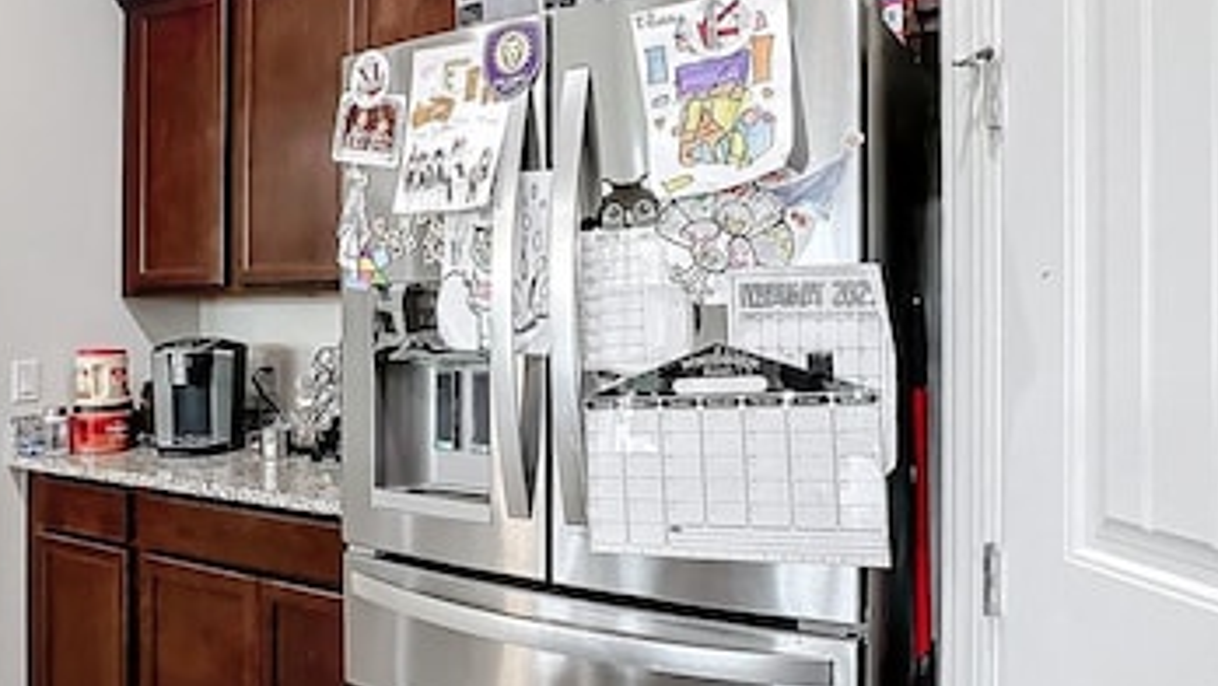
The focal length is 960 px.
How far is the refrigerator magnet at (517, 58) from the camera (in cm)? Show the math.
Opposite edges: (513, 20), (513, 99)
True size ≈ 12.7 cm
Size in the image = 99 - 20 = 79 px
Distance from the camera = focal length × true size / size in the image = 960 × 12.7 / 79 = 154.3 cm
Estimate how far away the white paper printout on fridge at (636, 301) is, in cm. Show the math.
Opposite edges: (635, 227), (635, 375)
True size ≈ 21.9 cm
Size in the image = 375 - 227 = 148 px
Distance from the camera = focal length × true size / size in the image = 960 × 21.9 / 148 = 142.1 cm
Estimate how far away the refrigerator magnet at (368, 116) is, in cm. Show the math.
Opposite edges: (376, 49), (365, 168)
True size ≈ 21.2 cm
Size in the image = √((376 - 365)² + (168 - 49)²) = 120 px
Distance from the camera = focal length × true size / size in the image = 960 × 21.2 / 120 = 169.6 cm
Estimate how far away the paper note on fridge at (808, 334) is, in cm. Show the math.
Opposite edges: (882, 279), (882, 469)
True size ≈ 25.4 cm
Size in the image = 469 - 279 = 190 px
Distance from the camera = focal length × true size / size in the image = 960 × 25.4 / 190 = 128.3 cm
